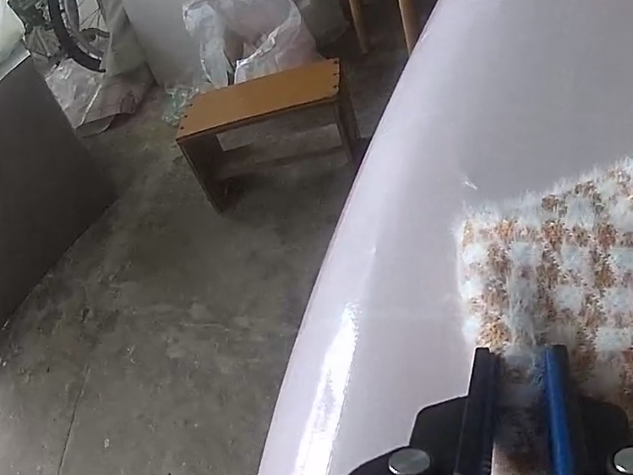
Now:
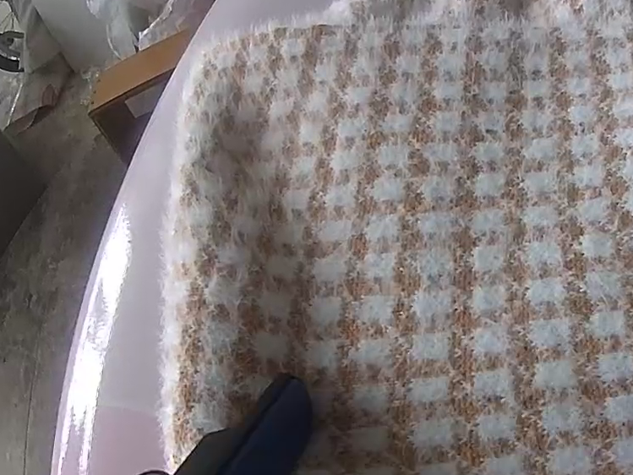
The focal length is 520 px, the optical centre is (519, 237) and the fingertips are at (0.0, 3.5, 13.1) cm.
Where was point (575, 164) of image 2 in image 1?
out of view
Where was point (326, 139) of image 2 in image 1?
out of view
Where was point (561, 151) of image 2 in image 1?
out of view
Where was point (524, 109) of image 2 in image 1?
out of view
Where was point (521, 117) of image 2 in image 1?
out of view
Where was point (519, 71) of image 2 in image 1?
out of view
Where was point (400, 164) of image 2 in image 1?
out of view
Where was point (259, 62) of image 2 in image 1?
[577, 270]
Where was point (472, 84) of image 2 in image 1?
out of view
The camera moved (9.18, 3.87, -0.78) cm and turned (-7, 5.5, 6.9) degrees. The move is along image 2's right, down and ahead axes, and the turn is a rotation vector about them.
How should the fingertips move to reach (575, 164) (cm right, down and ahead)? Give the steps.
Match in image 1: out of view, so can't triangulate
Depth by eye ≈ 13.7 cm
Right of the camera = (x − centre x) × depth / focal length = (575 − 519) × 13.7 / 520 = 1.5 cm
Down from the camera = (y − centre y) × depth / focal length = (164 − 237) × 13.7 / 520 = -1.9 cm
Offset = (right, down, depth) − fingertips = (1.5, -1.9, 13.7) − (0.0, 3.5, 13.1) = (1.5, -5.4, 0.6) cm
If I closed now, would that point be between the fingertips? no
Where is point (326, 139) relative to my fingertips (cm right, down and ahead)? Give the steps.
Match in image 1: out of view, so can't triangulate
Depth by eye ≈ 13.9 cm
Right of the camera ≈ -5.5 cm
Down from the camera ≈ -2.8 cm
Offset = (right, down, depth) − fingertips = (-5.5, -2.8, 13.9) − (0.0, 3.5, 13.1) = (-5.5, -6.3, 0.8) cm
If I closed now, would that point be between the fingertips? no
